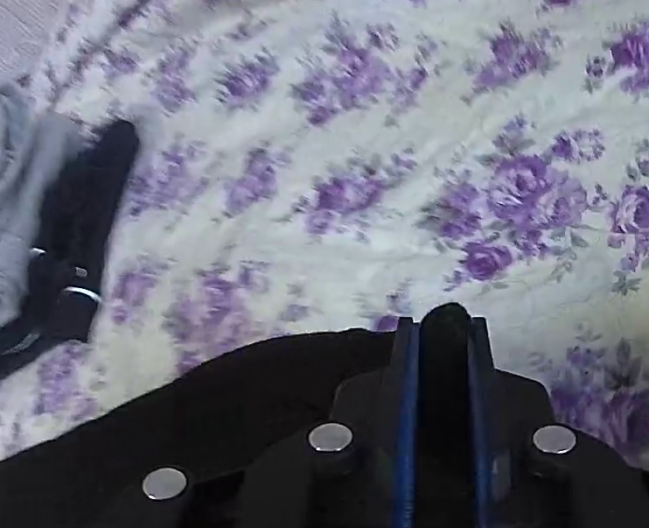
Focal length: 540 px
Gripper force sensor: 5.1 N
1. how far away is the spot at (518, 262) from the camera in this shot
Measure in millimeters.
191mm.
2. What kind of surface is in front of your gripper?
It is a pale fabric surface printed with purple flowers.
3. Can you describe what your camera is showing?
A black gripper with blue-edged jaws is over a pale cloth with a purple floral pattern, with a grey and black item at the left edge.
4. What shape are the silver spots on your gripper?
Round
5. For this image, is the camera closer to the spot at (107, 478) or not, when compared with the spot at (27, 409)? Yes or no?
Yes.
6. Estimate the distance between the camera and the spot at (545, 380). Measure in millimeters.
164mm.
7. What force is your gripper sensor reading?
5.1 N
